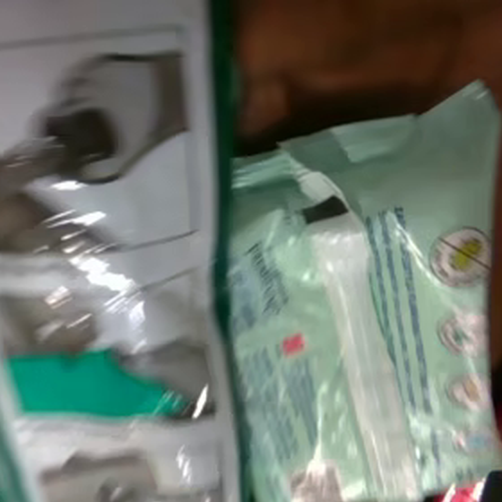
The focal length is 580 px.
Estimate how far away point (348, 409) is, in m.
0.157
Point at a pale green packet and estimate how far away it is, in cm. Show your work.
Pixel: (361, 225)
Opposite edges: (232, 303), (485, 299)
Apparent size = sqrt((485 - 232)**2 + (303 - 299)**2) = 253 px
True size ~ 5.6 cm
Distance = focal length * true size / apparent size = 580 * 5.6 / 253 = 12.8 cm
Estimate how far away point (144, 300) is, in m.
0.123
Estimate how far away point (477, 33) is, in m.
0.134
